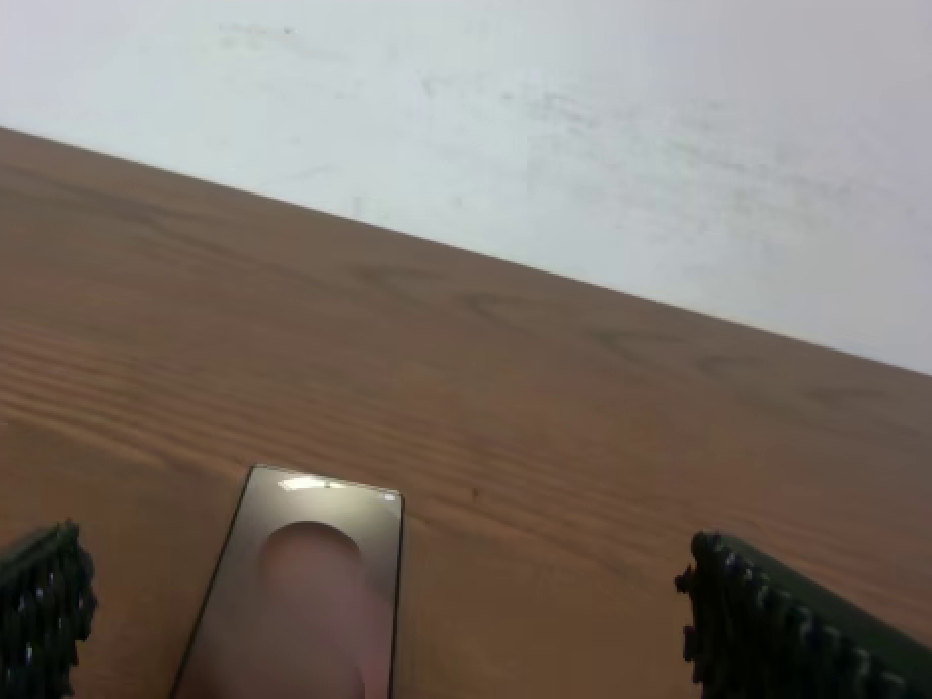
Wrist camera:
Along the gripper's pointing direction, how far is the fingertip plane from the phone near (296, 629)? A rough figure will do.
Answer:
I'd say 11 cm.
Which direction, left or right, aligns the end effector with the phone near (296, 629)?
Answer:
Left, that's it.
